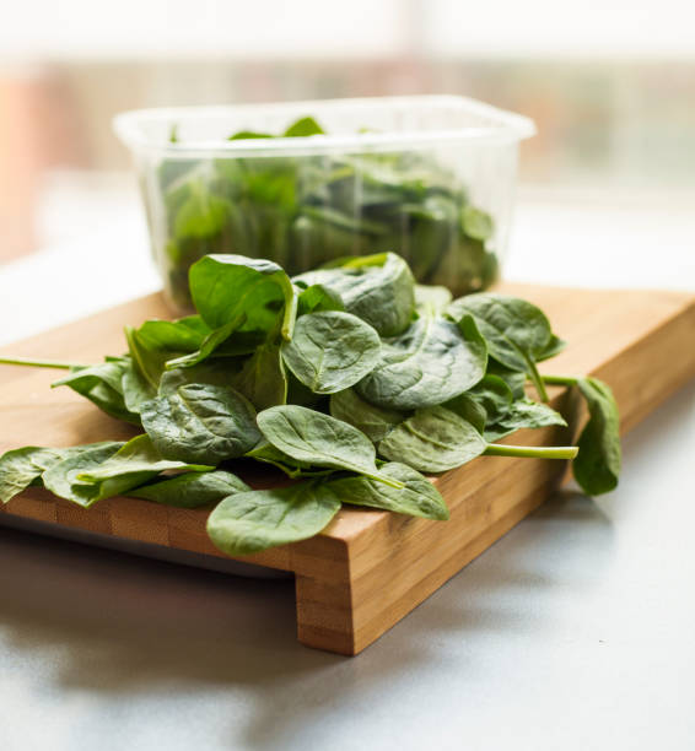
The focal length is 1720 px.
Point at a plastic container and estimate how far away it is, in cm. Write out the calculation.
Location: (332, 184)
Edges: (140, 181), (512, 188)
Apparent size = √((512 - 140)² + (188 - 181)²) = 372 px
Actual size ≈ 16.6 cm
Depth = focal length × actual size / apparent size = 1720 × 16.6 / 372 = 76.8 cm
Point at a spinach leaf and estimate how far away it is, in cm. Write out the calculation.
Location: (319, 441)
Edges: (258, 415), (400, 485)
Apparent size = √((400 - 258)² + (485 - 415)²) = 158 px
Actual size ≈ 5.2 cm
Depth = focal length × actual size / apparent size = 1720 × 5.2 / 158 = 56.6 cm
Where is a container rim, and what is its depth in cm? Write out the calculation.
Location: (319, 142)
Edges: (117, 135), (533, 124)
Apparent size = √((533 - 117)² + (135 - 124)²) = 416 px
Actual size ≈ 18.7 cm
Depth = focal length × actual size / apparent size = 1720 × 18.7 / 416 = 77.3 cm
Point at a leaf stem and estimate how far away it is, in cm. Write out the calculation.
Location: (532, 450)
Edges: (485, 449), (578, 452)
Apparent size = √((578 - 485)² + (452 - 449)²) = 93 px
Actual size ≈ 3.2 cm
Depth = focal length × actual size / apparent size = 1720 × 3.2 / 93 = 59.2 cm
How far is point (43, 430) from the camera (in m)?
0.640
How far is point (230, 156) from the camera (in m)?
0.757
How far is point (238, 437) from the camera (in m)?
0.571
